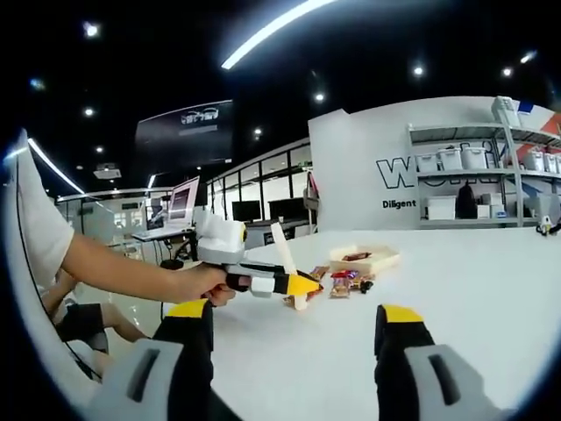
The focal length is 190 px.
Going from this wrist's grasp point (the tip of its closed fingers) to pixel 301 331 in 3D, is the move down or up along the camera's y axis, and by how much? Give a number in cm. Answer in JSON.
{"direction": "down", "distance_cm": 9.7}

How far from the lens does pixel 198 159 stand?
0.770 m

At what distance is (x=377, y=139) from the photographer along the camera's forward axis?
2.433 meters

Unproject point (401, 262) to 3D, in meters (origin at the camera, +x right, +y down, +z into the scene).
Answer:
(0.311, 0.114, 0.446)

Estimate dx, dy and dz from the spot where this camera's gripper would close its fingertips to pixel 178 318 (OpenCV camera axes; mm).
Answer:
(-71, -4, -52)

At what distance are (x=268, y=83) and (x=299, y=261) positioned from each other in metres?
2.763

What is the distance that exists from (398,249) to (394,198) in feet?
7.187

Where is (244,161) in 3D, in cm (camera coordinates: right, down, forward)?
(-124.5, -164.4, 475.6)

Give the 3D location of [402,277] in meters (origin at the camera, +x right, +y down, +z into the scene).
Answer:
(0.252, 0.125, 0.348)

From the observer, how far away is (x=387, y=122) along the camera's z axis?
7.504 ft

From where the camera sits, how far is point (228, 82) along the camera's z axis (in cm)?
200.2

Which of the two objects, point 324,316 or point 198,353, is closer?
point 198,353

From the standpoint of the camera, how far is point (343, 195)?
2.828 metres

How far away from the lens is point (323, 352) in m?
0.175

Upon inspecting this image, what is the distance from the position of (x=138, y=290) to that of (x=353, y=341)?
30.9 cm

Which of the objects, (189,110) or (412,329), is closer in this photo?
(412,329)

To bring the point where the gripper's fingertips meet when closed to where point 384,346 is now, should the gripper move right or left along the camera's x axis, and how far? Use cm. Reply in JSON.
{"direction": "right", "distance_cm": 3.1}

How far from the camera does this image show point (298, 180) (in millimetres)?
3941

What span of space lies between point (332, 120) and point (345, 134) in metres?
0.370

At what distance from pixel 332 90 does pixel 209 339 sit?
3345 millimetres

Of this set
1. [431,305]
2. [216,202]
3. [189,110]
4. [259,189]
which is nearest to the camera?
[431,305]

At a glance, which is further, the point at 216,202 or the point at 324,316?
the point at 216,202

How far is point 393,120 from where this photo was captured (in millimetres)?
2217

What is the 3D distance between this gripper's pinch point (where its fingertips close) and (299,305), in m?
0.157

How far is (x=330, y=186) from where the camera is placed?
2.924 m

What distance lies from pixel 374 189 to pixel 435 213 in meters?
1.070

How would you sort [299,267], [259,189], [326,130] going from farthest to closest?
[259,189]
[326,130]
[299,267]
